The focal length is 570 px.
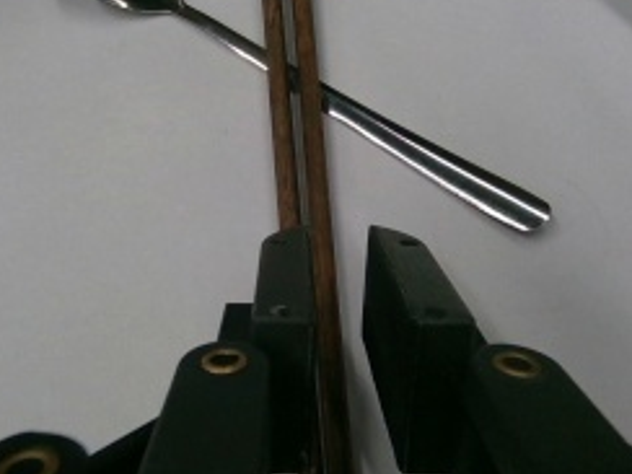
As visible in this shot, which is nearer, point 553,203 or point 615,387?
point 615,387

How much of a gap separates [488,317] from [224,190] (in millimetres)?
73

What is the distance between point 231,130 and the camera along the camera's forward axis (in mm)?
158

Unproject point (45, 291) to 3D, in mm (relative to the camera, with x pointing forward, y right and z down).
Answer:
(140, -69, 14)

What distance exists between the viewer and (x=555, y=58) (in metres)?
0.16

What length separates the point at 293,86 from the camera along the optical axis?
6.40 inches

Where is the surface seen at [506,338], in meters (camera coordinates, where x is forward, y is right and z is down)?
(0.125, 0.041, 0.022)

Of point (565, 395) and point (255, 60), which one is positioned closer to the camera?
point (565, 395)

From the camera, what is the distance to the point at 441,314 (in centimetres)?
7.5

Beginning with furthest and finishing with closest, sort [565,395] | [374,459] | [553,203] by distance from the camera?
[553,203], [374,459], [565,395]

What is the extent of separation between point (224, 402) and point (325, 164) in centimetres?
9.5

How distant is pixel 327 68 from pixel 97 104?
71mm

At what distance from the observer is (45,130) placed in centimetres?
16.5

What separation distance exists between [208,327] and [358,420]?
0.04 meters

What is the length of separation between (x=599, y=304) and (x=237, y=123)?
102 mm

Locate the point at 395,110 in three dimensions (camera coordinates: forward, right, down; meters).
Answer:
(0.155, 0.021, -0.035)

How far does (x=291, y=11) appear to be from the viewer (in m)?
0.18

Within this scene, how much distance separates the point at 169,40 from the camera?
0.18 m

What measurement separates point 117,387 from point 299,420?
0.07 metres

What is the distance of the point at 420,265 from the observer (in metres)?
0.09

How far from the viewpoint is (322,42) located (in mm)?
170

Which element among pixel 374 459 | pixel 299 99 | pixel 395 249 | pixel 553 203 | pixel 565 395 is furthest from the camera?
pixel 299 99

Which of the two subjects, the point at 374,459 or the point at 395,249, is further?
the point at 374,459
